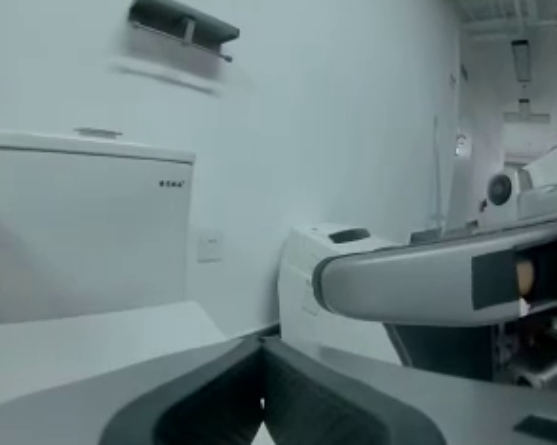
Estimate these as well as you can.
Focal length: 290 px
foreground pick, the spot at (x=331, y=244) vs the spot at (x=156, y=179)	spot at (x=156, y=179)
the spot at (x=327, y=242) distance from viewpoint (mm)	875
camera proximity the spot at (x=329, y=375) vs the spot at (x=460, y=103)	spot at (x=329, y=375)
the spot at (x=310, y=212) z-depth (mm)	1160
